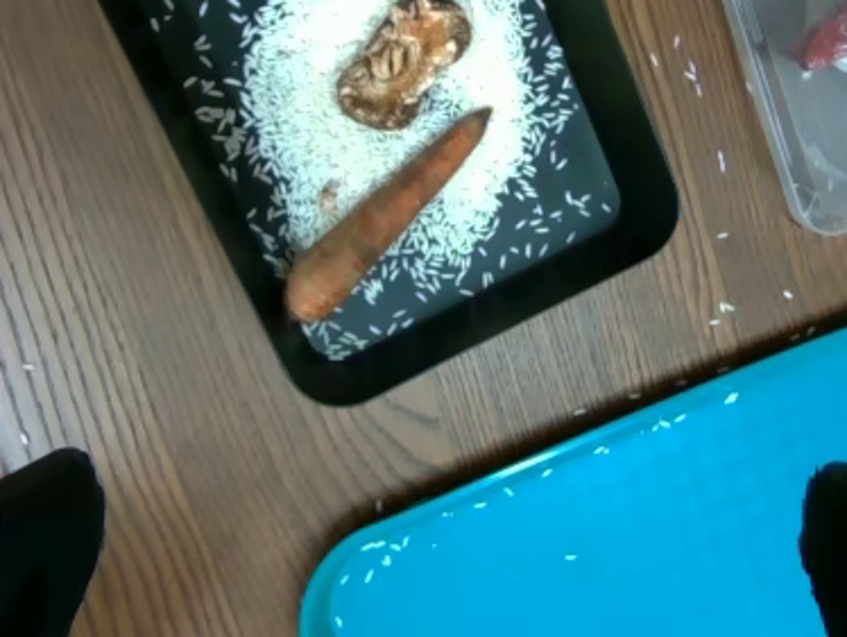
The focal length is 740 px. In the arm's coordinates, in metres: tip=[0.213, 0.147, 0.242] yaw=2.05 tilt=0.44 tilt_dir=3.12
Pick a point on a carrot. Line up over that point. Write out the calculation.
Carrot: pixel (329, 270)
Where the gripper would land: (337, 271)
Error right in the picture: about -0.003 m
Error up in the picture: about 0.000 m
Picture right, in the arm's axes = (cos(yaw), sin(yaw)) = (cos(2.05), sin(2.05)) = (-0.461, 0.887)
Picture up, in the arm's axes = (-sin(yaw), cos(yaw)) = (-0.887, -0.461)
Move = error right * picture right + error up * picture up = -0.003 * (-0.461, 0.887) + 0.000 * (-0.887, -0.461) = (0.001, -0.003) m
Target = tip + move = (0.213, 0.147) + (0.001, -0.003) = (0.214, 0.144) m
Length of the move = sqrt(0.001^2 + (-0.003)^2) = 0.003 m
Lined up to begin with (within 0.02 m)? 0.003 < 0.02, so yes
